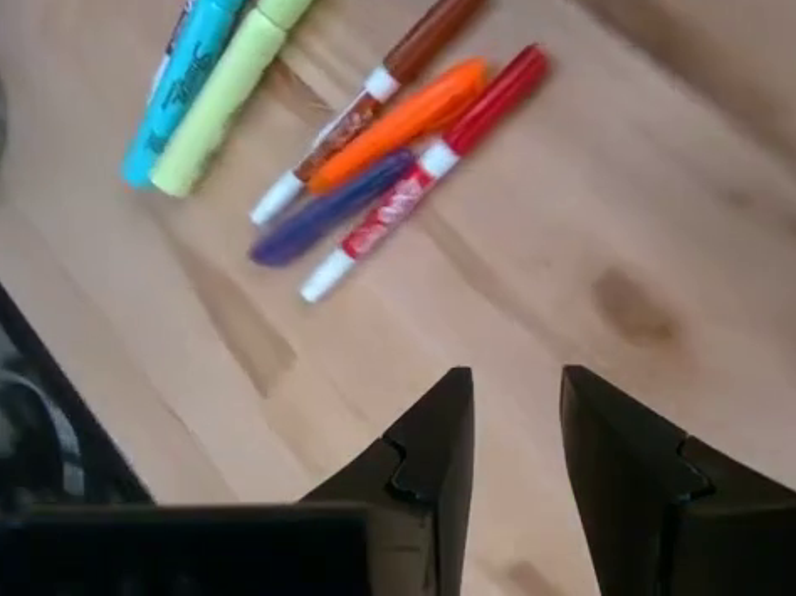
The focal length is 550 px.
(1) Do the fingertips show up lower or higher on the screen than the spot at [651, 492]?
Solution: higher
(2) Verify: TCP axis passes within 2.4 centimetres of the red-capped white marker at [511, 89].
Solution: no
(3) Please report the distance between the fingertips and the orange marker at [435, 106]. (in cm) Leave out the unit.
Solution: 12.9
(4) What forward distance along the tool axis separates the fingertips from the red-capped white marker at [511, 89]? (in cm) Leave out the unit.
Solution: 10.9
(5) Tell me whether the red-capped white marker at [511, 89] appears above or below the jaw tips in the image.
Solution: above
